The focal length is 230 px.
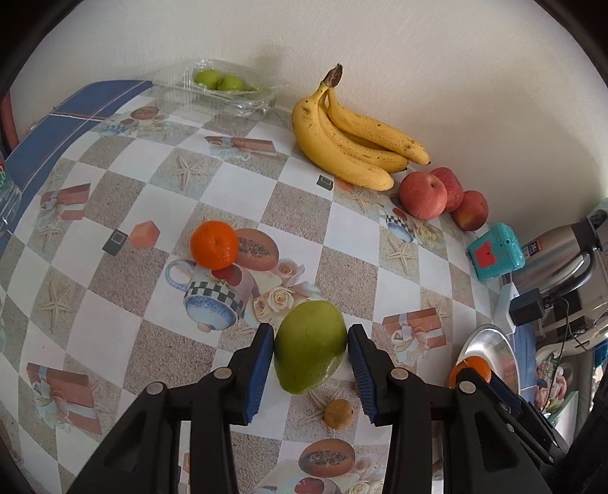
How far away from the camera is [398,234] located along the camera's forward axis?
27.9 centimetres

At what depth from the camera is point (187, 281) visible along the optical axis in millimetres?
172

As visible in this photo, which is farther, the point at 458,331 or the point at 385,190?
the point at 385,190

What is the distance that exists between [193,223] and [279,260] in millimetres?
88

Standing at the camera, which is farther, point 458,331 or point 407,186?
point 407,186

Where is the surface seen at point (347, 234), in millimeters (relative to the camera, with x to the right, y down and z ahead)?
(42, -36, 247)

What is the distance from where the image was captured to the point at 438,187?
277 millimetres

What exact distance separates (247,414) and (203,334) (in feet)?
0.375

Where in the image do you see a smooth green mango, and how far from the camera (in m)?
[310, 346], 0.106 m

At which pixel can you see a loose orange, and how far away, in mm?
(214,243), 162 mm

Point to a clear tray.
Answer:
(228,91)

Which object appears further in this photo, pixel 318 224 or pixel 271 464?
pixel 318 224

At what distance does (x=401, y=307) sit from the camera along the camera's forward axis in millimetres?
236

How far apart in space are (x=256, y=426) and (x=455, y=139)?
1.630ft

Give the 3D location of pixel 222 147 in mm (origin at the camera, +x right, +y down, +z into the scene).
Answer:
(-102, -144, 241)

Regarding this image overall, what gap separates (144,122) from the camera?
0.219 metres

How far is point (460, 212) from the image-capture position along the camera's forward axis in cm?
34.8

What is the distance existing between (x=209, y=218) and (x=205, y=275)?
0.185ft

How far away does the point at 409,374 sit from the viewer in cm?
7.5

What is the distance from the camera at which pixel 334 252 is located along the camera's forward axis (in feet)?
0.761
